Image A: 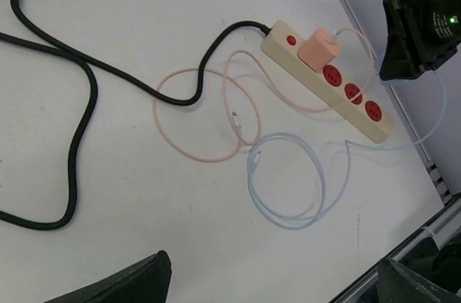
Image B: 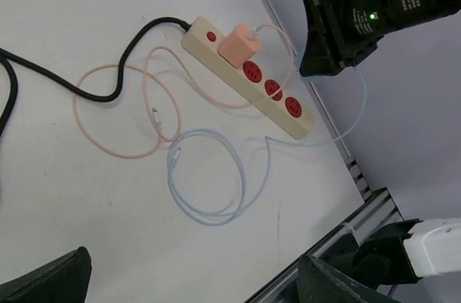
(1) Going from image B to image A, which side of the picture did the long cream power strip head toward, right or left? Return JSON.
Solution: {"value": "right"}
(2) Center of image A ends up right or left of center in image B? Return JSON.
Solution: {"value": "left"}
